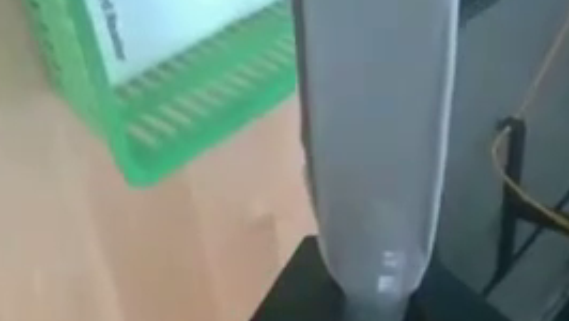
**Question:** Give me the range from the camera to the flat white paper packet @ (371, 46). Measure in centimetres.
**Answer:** 6.7 cm

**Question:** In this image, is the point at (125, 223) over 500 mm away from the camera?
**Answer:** no

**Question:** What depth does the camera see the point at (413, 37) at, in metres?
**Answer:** 0.066 m

